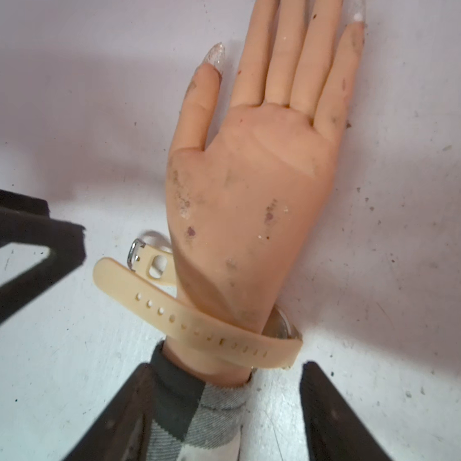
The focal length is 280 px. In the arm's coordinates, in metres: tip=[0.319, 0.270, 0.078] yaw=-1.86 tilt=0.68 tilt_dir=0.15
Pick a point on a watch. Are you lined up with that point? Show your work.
Watch: pixel (192, 324)
Going straight down, the gripper lands at: (253, 357)
Error right in the picture: about -0.024 m
Error up in the picture: about 0.013 m
Picture right, in the arm's axes = (cos(yaw), sin(yaw)) = (cos(-1.86), sin(-1.86)) = (-0.285, -0.958)
Picture up, in the arm's axes = (-sin(yaw), cos(yaw)) = (0.958, -0.285)
Move = error right * picture right + error up * picture up = -0.024 * (-0.285, -0.958) + 0.013 * (0.958, -0.285) = (0.019, 0.019) m
Goal = tip + move = (0.319, 0.270) + (0.019, 0.019) = (0.338, 0.289) m
Length of the move = sqrt(0.019^2 + 0.019^2) = 0.027 m
Lined up (within 0.02 m)? 0.027 >= 0.02, so no
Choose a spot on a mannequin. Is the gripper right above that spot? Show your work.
Mannequin: pixel (248, 185)
Going straight down, the gripper lands at: (253, 357)
Error right in the picture: about -0.004 m
Error up in the picture: about 0.070 m
Picture right, in the arm's axes = (cos(yaw), sin(yaw)) = (cos(-1.86), sin(-1.86)) = (-0.285, -0.958)
Picture up, in the arm's axes = (-sin(yaw), cos(yaw)) = (0.958, -0.285)
Move = error right * picture right + error up * picture up = -0.004 * (-0.285, -0.958) + 0.070 * (0.958, -0.285) = (0.068, -0.016) m
Goal = tip + move = (0.319, 0.270) + (0.068, -0.016) = (0.387, 0.254) m
Length of the move = sqrt(0.068^2 + (-0.016)^2) = 0.070 m
Lined up (within 0.02 m)? 0.070 >= 0.02, so no
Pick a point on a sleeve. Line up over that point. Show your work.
Sleeve: pixel (192, 419)
Going straight down, the gripper lands at: (253, 357)
Error right in the picture: about -0.030 m
Error up in the picture: about -0.030 m
Picture right, in the arm's axes = (cos(yaw), sin(yaw)) = (cos(-1.86), sin(-1.86)) = (-0.285, -0.958)
Picture up, in the arm's axes = (-sin(yaw), cos(yaw)) = (0.958, -0.285)
Move = error right * picture right + error up * picture up = -0.030 * (-0.285, -0.958) + (-0.030) * (0.958, -0.285) = (-0.020, 0.037) m
Goal = tip + move = (0.319, 0.270) + (-0.020, 0.037) = (0.299, 0.307) m
Length of the move = sqrt((-0.020)^2 + 0.037^2) = 0.042 m
Lined up already (within 0.02 m)? 0.042 >= 0.02, so no
